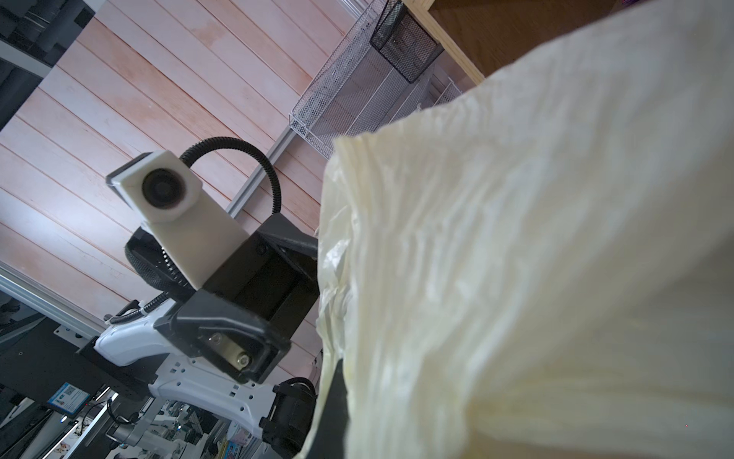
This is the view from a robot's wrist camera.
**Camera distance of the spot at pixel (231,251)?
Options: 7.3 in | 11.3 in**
7.3 in

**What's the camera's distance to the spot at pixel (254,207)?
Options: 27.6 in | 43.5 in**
27.6 in

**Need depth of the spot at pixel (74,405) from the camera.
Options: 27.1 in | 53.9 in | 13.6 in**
27.1 in

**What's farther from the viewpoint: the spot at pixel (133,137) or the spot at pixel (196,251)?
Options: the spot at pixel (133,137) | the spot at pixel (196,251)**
the spot at pixel (133,137)

